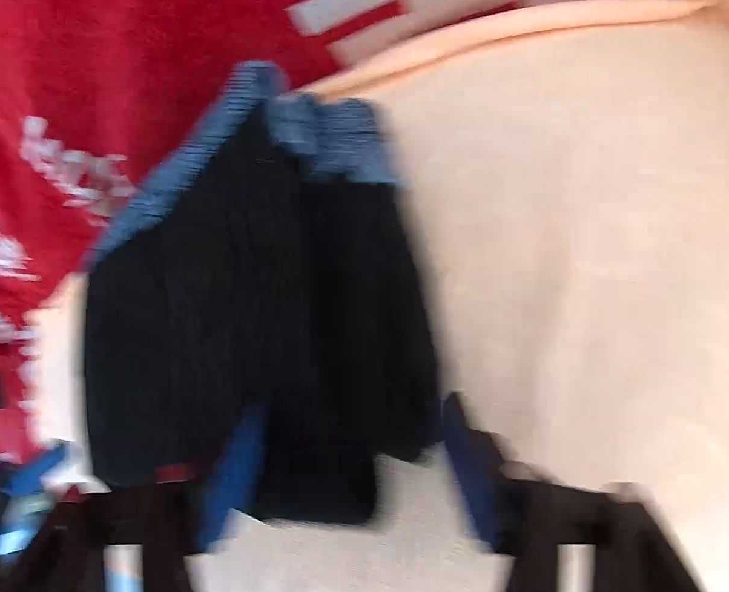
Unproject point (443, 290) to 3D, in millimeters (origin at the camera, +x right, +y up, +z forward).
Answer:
(35, 2, 162)

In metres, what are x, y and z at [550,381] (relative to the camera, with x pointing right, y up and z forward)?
(0.074, -0.033, 0.132)

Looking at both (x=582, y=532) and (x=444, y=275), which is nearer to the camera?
(x=582, y=532)

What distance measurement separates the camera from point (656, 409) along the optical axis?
0.361 ft

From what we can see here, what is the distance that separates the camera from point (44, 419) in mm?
531

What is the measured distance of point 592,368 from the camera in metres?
0.124

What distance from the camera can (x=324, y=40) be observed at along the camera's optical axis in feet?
0.536

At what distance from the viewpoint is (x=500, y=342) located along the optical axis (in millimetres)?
145

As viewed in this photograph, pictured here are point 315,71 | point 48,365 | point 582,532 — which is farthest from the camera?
point 48,365

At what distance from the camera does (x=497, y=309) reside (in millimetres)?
146

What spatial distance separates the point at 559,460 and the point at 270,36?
0.243 m

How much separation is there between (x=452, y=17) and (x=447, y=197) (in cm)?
9.7

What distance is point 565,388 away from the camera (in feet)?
0.423

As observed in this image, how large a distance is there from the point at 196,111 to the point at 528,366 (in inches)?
9.23

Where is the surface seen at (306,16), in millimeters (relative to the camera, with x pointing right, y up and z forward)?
(-27, 141, 148)

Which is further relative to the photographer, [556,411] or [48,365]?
[48,365]

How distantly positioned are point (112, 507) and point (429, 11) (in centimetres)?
22.9

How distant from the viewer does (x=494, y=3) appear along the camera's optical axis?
13.4cm

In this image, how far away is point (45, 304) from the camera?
53.4 centimetres

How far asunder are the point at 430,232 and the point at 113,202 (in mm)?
290

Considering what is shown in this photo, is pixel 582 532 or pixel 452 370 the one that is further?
pixel 452 370

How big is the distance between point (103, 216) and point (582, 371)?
1.331 feet

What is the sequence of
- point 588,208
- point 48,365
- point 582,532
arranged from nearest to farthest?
point 582,532, point 588,208, point 48,365
